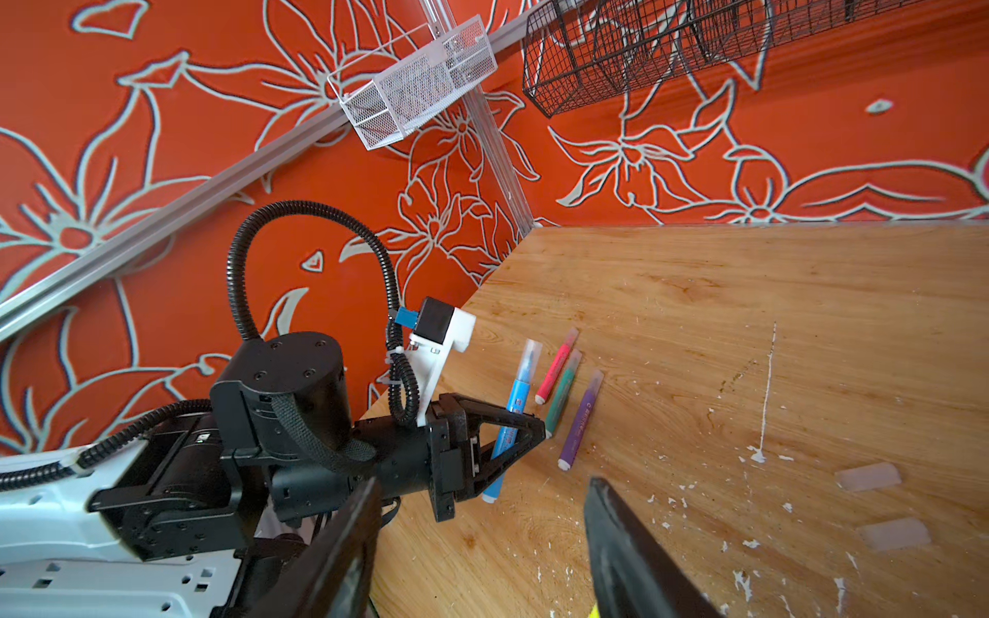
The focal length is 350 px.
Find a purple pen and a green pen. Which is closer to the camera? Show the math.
Purple pen: at (568, 456), depth: about 41.0 cm
Green pen: at (564, 384), depth: about 48.7 cm
Compare the depths: 41.0 < 48.7
Closer: purple pen
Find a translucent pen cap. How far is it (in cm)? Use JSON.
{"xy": [530, 355], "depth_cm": 33.4}
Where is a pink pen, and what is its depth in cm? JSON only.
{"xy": [572, 336], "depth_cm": 55.7}
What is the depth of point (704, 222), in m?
0.637
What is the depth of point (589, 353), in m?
0.523
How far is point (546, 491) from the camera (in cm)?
40.2
